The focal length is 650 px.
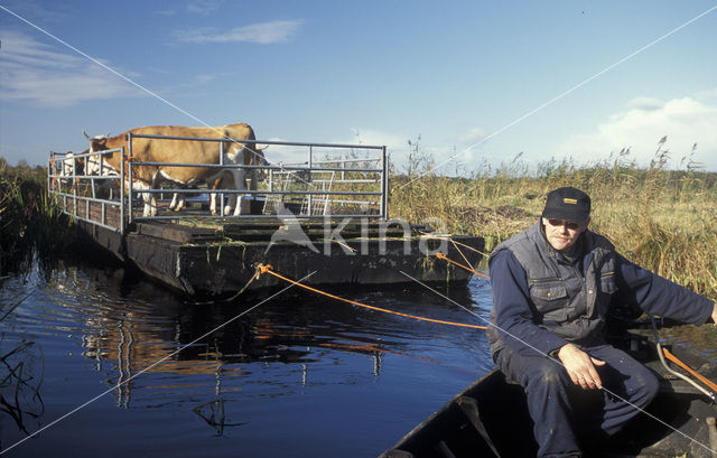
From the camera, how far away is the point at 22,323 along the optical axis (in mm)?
7461

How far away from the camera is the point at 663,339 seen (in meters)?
7.28

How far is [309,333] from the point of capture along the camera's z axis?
294 inches

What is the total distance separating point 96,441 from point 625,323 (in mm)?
3683

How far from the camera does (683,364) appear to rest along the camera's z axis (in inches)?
162

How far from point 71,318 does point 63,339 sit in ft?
3.67

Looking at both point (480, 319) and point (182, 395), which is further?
point (480, 319)

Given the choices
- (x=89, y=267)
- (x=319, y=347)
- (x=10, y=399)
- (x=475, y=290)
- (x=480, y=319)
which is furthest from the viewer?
(x=89, y=267)

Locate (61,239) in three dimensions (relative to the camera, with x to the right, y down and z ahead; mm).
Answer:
(-6238, 211, 13602)

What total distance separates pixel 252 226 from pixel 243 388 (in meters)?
4.16

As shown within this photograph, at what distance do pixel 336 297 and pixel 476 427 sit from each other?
17.9ft

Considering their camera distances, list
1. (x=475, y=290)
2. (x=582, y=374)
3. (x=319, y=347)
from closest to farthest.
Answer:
(x=582, y=374), (x=319, y=347), (x=475, y=290)

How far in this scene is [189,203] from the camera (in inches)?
711

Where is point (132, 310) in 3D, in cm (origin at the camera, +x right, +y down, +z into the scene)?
(-295, 107, 848)

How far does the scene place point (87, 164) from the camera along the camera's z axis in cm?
1468

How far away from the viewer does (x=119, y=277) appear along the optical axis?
36.8 ft

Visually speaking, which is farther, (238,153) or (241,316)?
(238,153)

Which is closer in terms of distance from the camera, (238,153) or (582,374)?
(582,374)

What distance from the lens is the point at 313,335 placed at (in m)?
7.36

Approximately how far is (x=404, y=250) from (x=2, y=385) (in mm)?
5966

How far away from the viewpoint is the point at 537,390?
3.61m

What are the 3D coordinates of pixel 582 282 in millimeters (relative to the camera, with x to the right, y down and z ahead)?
(1388, 334, 4027)

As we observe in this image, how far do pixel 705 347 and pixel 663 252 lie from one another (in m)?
1.84
